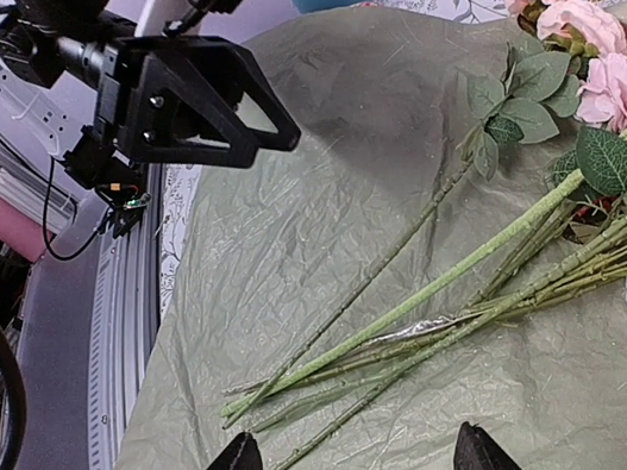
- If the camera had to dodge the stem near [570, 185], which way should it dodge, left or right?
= left
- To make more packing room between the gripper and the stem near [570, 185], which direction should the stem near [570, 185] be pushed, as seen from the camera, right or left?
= right
